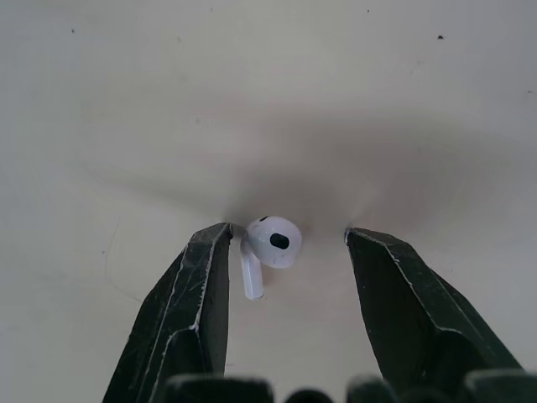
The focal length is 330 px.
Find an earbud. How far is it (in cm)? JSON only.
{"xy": [271, 243], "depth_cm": 10.2}
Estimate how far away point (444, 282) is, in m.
0.069
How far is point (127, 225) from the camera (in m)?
0.112
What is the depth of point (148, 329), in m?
0.061
